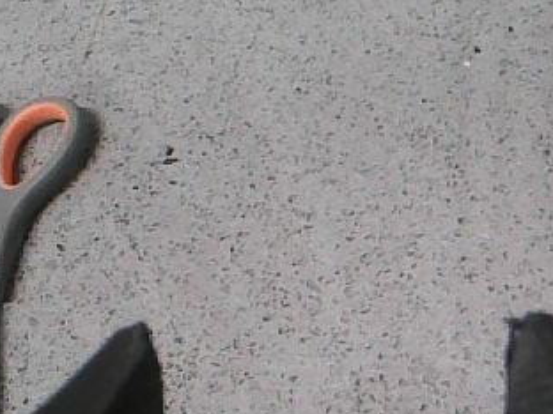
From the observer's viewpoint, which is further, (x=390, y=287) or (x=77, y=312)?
(x=77, y=312)

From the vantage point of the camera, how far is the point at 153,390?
0.351 feet

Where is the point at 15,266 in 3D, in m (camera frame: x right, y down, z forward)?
(-0.102, 0.023, 0.351)

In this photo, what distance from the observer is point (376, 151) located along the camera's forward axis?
1.094 ft

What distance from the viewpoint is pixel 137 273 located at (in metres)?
0.333

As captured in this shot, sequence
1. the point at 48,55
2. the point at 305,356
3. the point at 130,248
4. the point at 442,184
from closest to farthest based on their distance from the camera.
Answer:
1. the point at 305,356
2. the point at 442,184
3. the point at 130,248
4. the point at 48,55

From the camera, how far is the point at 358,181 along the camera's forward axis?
0.328 m

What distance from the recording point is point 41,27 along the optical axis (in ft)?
1.416

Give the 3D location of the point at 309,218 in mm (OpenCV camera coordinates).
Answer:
(12, 4, 324)

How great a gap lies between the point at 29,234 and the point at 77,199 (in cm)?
2.3

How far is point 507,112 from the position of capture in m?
0.326

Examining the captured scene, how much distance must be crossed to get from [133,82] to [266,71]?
2.46 inches

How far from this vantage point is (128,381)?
0.323ft

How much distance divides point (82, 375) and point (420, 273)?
0.692 ft

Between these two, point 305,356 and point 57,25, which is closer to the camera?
point 305,356

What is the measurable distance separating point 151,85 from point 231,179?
71 millimetres

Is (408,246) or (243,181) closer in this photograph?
(408,246)

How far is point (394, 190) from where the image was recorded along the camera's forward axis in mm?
321

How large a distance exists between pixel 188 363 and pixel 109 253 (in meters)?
0.061

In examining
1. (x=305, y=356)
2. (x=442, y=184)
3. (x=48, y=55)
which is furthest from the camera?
(x=48, y=55)

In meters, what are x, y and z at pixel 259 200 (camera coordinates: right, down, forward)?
(-0.006, -0.002, 0.336)

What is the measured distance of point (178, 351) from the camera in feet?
1.014

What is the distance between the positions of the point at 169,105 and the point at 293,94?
5.6 cm
